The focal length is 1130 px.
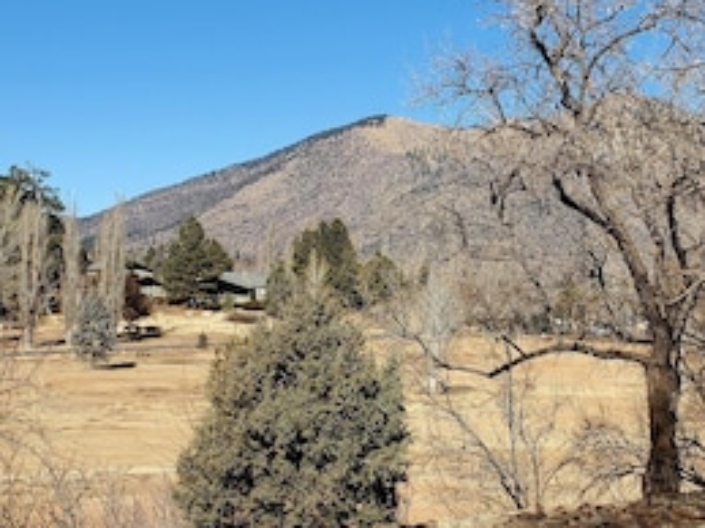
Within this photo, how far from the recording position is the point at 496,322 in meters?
14.7

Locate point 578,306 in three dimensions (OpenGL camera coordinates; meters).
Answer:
(2.84, -0.55, -14.06)

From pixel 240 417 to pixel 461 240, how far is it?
15.7 feet

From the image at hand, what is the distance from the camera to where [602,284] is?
45.2 feet

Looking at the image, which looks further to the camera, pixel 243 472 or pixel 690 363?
pixel 690 363

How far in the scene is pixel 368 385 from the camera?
432 inches

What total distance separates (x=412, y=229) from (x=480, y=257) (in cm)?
99

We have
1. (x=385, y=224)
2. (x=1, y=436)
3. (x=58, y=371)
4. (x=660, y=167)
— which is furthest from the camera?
(x=58, y=371)

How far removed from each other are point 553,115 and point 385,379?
3.94 meters

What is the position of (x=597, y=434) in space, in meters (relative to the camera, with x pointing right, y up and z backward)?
(3.45, -2.41, -15.79)

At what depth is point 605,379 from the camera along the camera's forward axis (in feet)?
110

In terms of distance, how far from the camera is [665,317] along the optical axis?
39.9ft

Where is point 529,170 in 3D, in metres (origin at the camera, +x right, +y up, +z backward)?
(2.10, 1.11, -13.22)

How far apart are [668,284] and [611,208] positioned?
3.53 feet

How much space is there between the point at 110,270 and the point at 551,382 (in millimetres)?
49451

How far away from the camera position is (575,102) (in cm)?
1280

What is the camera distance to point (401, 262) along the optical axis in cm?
1794

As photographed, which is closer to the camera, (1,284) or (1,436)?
(1,436)

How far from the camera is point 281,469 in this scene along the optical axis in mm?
10318

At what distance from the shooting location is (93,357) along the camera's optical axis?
6439 centimetres

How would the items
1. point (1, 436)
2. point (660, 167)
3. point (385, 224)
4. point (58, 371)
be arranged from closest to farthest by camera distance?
point (1, 436)
point (660, 167)
point (385, 224)
point (58, 371)

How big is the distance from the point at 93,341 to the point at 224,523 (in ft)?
177

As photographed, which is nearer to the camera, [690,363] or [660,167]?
[660,167]
